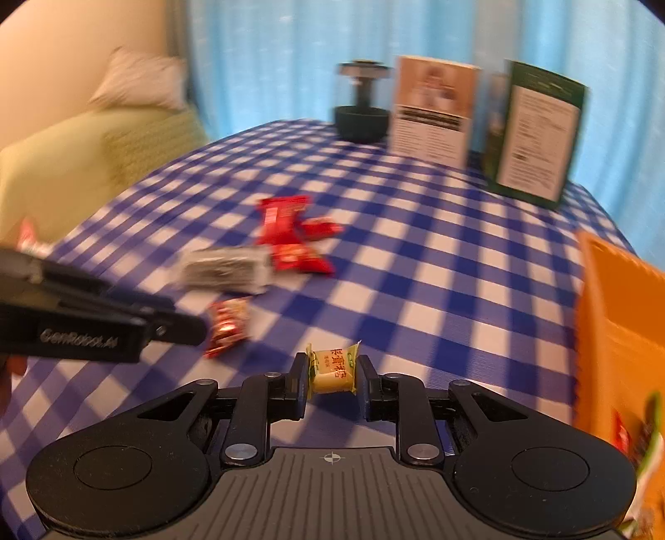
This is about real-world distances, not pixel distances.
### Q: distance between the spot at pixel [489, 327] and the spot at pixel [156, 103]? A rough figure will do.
Just about 144cm.

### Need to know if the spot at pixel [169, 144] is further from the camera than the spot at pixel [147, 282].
yes

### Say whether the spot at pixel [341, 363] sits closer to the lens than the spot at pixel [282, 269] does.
yes

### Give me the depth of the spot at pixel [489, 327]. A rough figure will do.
About 21cm.

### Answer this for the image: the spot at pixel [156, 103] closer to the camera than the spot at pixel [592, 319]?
no

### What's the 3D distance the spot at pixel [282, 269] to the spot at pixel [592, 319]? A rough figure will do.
That's roughly 24cm.

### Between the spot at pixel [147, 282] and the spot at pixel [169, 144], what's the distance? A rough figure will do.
roughly 108cm

